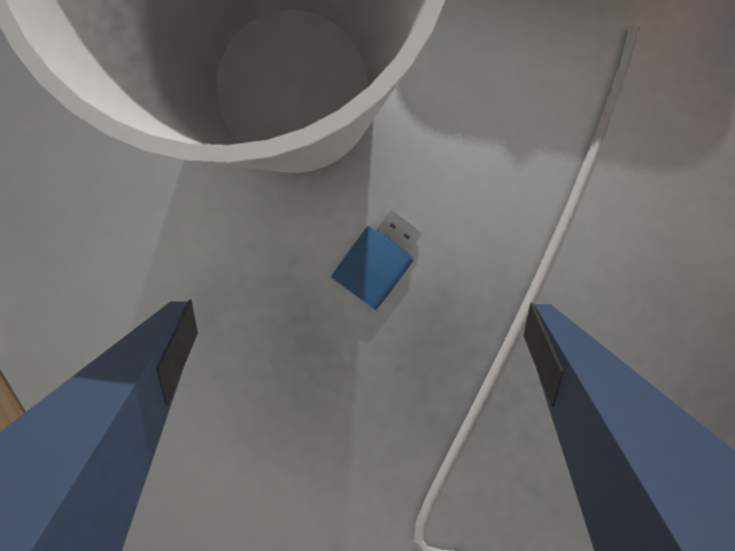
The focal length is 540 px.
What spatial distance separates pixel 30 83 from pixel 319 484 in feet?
0.59

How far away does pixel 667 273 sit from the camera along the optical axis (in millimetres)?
200

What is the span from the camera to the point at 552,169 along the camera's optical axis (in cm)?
19.8

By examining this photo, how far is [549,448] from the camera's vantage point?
0.664ft

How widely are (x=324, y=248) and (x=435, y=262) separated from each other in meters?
0.04

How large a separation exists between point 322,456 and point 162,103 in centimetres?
13.3

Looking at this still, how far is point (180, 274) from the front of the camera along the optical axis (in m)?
0.20

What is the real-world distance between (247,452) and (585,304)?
0.449ft

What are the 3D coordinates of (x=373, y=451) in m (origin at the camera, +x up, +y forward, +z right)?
(-0.066, 0.202, 0.002)

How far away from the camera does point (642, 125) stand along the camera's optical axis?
7.76 inches

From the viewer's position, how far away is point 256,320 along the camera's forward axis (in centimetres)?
20.0

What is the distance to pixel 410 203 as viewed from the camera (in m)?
0.20

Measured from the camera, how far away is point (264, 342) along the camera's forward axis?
20.0 centimetres

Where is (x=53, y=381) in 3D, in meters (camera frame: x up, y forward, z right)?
(-0.039, 0.200, -0.116)
